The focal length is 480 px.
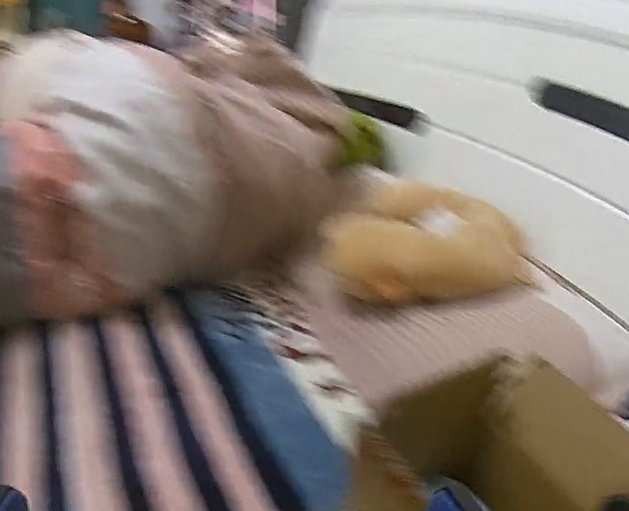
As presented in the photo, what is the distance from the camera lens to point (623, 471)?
0.264m

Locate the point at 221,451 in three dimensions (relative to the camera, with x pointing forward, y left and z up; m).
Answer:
(0.420, 0.087, -0.188)

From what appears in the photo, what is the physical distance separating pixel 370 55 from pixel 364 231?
0.777 meters

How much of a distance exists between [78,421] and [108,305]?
212 mm

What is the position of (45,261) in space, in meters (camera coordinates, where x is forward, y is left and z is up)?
(0.521, 0.331, 0.003)

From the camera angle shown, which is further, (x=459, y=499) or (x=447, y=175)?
(x=447, y=175)

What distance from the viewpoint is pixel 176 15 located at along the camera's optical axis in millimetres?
2600

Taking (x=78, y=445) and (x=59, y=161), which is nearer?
(x=78, y=445)

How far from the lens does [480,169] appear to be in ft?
2.935

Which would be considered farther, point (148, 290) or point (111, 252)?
point (148, 290)

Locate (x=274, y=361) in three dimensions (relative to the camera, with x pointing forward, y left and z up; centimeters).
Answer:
(57.2, 4.8, -13.0)

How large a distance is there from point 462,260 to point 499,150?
37.1cm

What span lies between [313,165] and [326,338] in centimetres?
25.5

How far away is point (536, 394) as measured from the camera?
0.336 metres

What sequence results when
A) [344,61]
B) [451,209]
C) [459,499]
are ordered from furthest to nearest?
[344,61] > [451,209] > [459,499]

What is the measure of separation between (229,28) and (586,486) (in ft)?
7.072

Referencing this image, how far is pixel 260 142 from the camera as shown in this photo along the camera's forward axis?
2.076 ft

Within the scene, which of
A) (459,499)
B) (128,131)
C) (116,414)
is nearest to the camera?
(459,499)

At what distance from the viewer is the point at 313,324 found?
647 mm

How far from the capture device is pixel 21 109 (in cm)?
148.2

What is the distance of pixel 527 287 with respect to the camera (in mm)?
643

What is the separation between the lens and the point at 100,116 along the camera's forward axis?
1.720 ft

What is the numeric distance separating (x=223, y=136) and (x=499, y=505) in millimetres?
523
